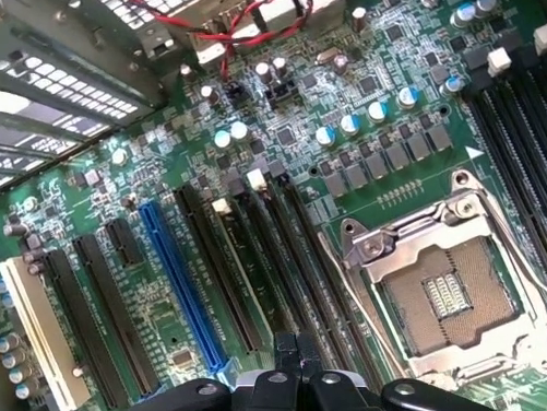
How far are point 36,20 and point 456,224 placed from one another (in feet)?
0.601

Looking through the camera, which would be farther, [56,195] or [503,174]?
[56,195]

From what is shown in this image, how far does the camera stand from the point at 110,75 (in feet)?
0.562

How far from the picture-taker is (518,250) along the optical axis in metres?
0.193

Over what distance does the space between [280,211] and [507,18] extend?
5.36 inches

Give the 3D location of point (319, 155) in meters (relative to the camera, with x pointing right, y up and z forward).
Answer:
(0.022, 0.024, 0.211)

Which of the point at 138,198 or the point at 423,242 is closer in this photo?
the point at 423,242

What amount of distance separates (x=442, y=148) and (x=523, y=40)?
60mm

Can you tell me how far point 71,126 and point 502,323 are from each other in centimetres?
21.9

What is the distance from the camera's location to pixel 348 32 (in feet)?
0.688

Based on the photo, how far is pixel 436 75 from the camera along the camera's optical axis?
0.663 ft

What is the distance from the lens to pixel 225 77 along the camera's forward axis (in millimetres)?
216

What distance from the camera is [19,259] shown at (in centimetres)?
22.1

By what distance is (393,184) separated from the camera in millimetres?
206

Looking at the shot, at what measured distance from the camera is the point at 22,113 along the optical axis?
6.53 inches

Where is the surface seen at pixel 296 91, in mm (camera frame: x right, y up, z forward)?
(11, 54, 207)

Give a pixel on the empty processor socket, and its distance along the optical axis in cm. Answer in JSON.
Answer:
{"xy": [448, 296], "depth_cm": 20.2}

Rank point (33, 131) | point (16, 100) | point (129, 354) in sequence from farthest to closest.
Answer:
point (129, 354) > point (33, 131) > point (16, 100)
